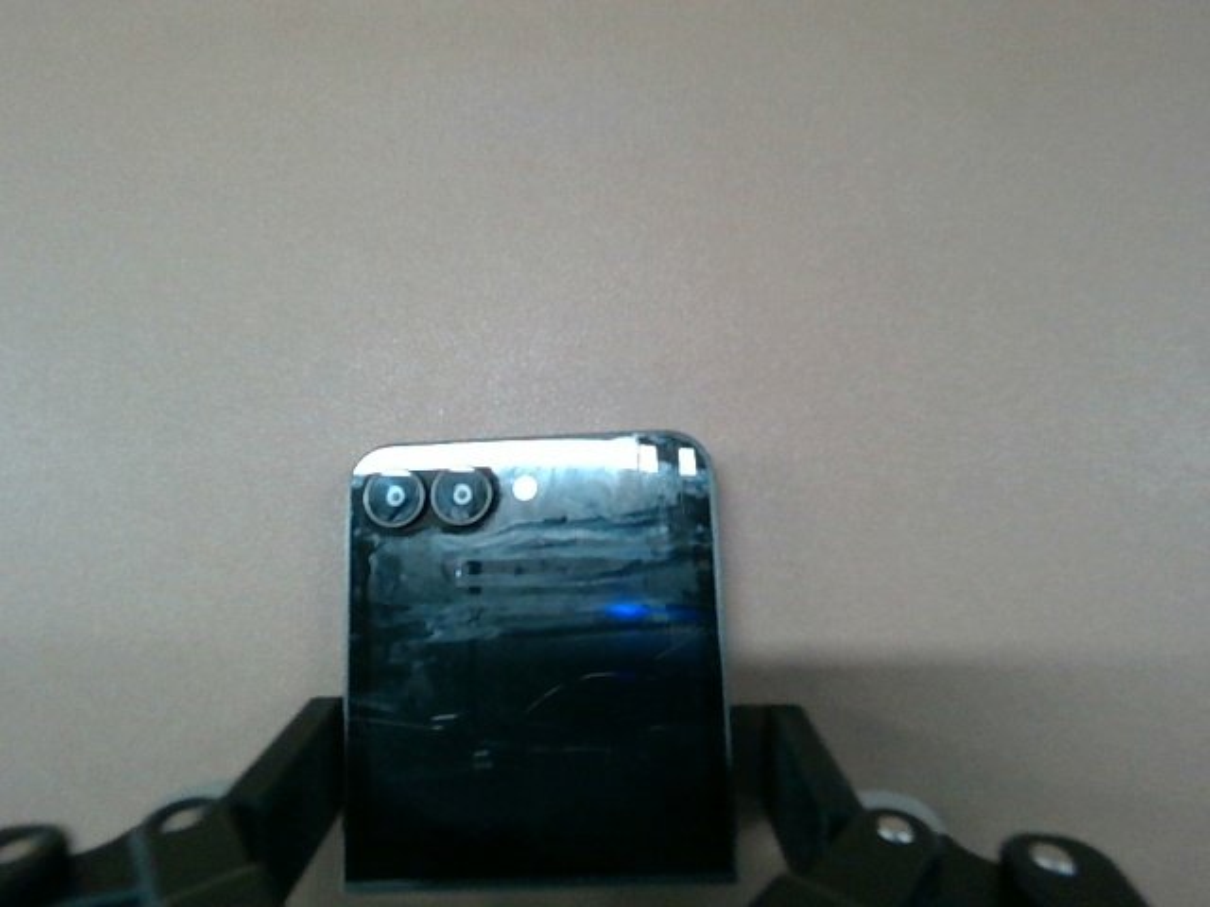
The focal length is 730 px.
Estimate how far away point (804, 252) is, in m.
0.163
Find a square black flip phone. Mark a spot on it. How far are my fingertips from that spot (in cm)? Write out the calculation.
Where the fingertips would meet: at (561, 722), depth: about 16.4 cm
Square black flip phone: at (535, 703), depth: about 13.6 cm
Forward = object depth - fingertip depth = 13.6 - 16.4 = -2.8 cm
Right of the fingertips: about -0.3 cm
Down from the fingertips: about -1.4 cm
Distance = sqrt(forward^2 + right^2 + down^2) = sqrt((-2.8)^2 + (-0.3)^2 + (-1.4)^2) = 3.1 cm
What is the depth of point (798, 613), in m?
0.151
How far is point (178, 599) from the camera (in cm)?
15.9
